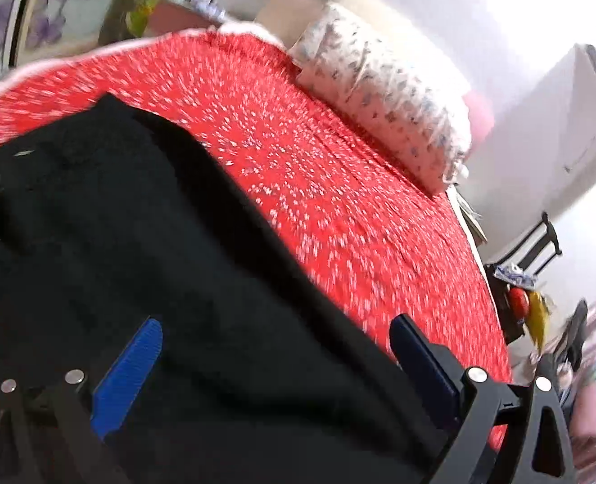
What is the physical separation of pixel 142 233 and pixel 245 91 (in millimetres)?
453

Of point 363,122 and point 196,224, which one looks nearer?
point 196,224

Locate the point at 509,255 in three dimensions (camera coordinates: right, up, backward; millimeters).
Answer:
(1382, -86, -1408)

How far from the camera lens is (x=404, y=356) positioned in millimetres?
97

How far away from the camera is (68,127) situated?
0.629 feet

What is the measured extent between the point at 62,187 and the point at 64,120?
0.348ft

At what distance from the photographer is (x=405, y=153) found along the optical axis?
84.1 centimetres

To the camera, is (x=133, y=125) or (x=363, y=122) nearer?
(x=133, y=125)

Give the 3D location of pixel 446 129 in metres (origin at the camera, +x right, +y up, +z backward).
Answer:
(0.508, 0.375, -0.778)

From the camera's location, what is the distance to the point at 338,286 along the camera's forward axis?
0.340m

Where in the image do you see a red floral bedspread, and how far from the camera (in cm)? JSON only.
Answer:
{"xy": [323, 163], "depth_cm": 53.4}

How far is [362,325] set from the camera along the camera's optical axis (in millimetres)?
324

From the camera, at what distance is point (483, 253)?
6.288ft

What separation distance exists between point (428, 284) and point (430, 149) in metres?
0.525

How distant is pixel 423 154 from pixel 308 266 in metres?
0.724

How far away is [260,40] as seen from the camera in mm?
885

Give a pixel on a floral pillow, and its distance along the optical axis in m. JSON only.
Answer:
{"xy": [386, 91], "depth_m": 0.736}

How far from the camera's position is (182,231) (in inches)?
8.85
